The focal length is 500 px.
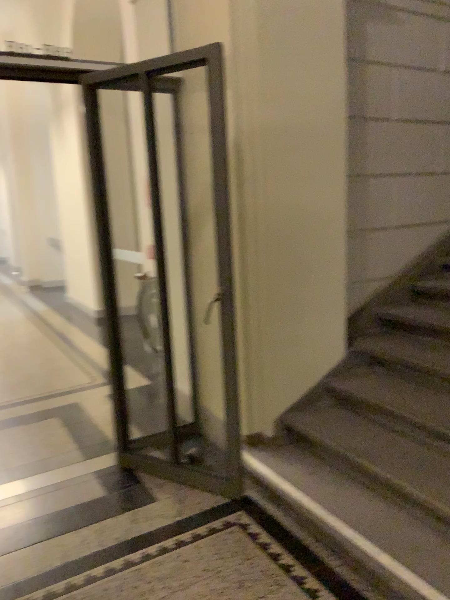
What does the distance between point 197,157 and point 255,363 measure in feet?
3.87

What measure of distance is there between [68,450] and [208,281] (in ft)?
4.63

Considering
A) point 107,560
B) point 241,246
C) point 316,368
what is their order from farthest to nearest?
point 316,368 > point 241,246 > point 107,560

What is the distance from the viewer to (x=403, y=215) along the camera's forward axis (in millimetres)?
3521

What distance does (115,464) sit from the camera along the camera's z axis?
114 inches

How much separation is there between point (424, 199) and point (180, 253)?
1840 mm

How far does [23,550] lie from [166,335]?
1143mm

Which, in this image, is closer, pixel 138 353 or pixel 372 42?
pixel 372 42

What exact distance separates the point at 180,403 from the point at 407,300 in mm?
1653

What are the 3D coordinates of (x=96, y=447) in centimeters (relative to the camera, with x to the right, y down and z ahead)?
(-81, 93, 312)

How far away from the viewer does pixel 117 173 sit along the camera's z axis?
473 centimetres

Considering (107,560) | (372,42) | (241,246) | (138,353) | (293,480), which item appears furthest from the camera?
(138,353)

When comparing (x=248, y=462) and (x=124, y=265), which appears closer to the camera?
(x=248, y=462)

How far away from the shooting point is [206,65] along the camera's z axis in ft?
7.39

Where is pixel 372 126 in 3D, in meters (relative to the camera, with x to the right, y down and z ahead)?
(0.95, -1.11, 3.25)

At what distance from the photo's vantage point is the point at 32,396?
13.1 ft

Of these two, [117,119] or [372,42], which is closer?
[372,42]

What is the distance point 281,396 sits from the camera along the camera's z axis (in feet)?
9.14

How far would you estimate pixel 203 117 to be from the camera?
2.72 meters

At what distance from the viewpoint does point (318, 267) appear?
9.14 ft

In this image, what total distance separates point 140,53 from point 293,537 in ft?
10.7

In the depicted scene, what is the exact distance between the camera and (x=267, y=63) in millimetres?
2434

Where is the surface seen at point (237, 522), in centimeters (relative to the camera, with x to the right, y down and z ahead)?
(5, 103, 231)
